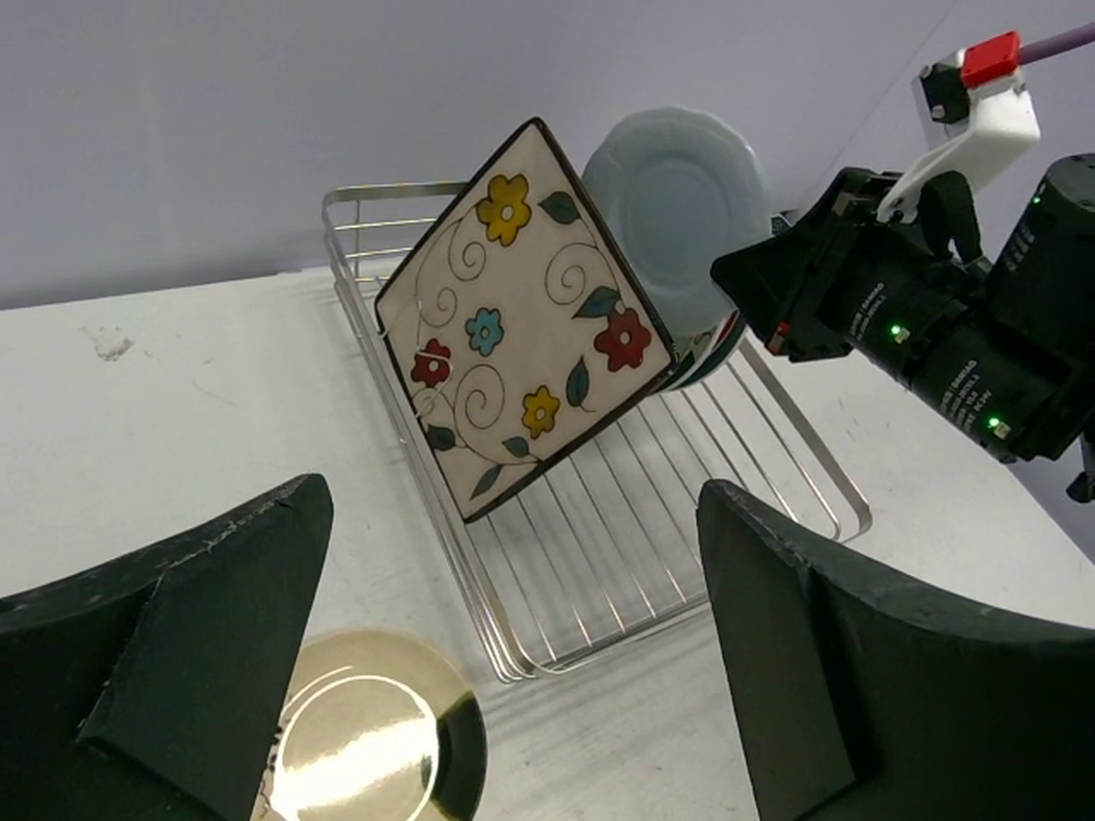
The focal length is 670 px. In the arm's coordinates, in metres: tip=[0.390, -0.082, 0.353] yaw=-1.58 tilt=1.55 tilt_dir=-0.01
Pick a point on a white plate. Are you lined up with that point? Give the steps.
White plate: at (674, 187)
Spot straight below the gripper: (358, 775)
Gap right in the picture ~ 0.122 m
Gap up in the picture ~ 0.301 m
Picture right, in the arm's axes = (cos(yaw), sin(yaw)) = (cos(-1.58), sin(-1.58)) = (-0.009, -1.000)
Picture up, in the arm's axes = (-sin(yaw), cos(yaw)) = (1.000, -0.009)
Move = gap right * picture right + gap up * picture up = 0.122 * (-0.009, -1.000) + 0.301 * (1.000, -0.009) = (0.300, -0.125) m
New position = tip + move = (0.390, -0.082) + (0.300, -0.125) = (0.690, -0.207) m
Length of the move = sqrt(0.300**2 + (-0.125)**2) = 0.325 m
Lined up (within 0.02 m)? 0.325 >= 0.02, so no
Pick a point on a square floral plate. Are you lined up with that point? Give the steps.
Square floral plate: at (522, 332)
Spot straight below the gripper: (358, 775)
Gap right in the picture ~ 0.055 m
Gap up in the picture ~ 0.252 m
Picture right, in the arm's axes = (cos(yaw), sin(yaw)) = (cos(-1.58), sin(-1.58)) = (-0.009, -1.000)
Picture up, in the arm's axes = (-sin(yaw), cos(yaw)) = (1.000, -0.009)
Move = gap right * picture right + gap up * picture up = 0.055 * (-0.009, -1.000) + 0.252 * (1.000, -0.009) = (0.252, -0.057) m
New position = tip + move = (0.390, -0.082) + (0.252, -0.057) = (0.642, -0.139) m
Length of the move = sqrt(0.252**2 + (-0.057)**2) = 0.258 m
Lined up (within 0.02 m)? 0.258 >= 0.02, so no
